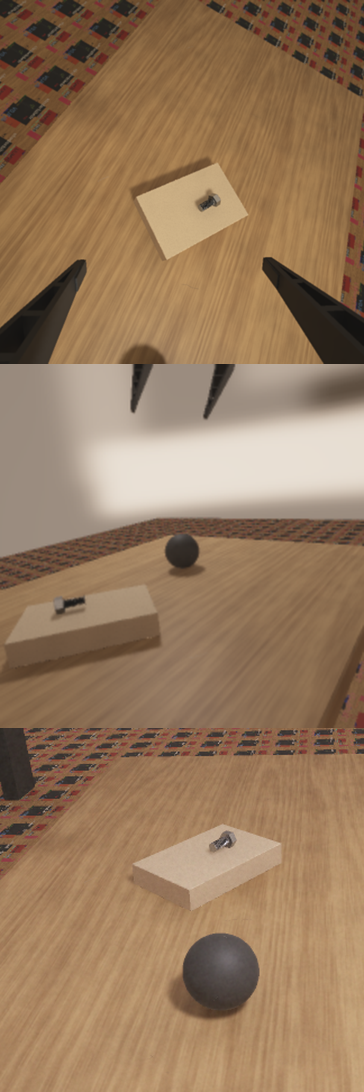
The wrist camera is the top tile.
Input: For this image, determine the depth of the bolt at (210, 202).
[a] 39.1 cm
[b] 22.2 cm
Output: a
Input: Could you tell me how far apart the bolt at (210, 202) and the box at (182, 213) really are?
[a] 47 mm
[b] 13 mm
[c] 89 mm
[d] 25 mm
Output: a
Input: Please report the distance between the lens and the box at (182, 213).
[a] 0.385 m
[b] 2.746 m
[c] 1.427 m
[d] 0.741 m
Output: a
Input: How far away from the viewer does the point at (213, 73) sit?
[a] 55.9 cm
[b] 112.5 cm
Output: a
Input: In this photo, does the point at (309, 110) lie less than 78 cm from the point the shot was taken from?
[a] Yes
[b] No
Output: a
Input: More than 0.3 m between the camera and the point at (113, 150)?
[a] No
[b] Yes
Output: b
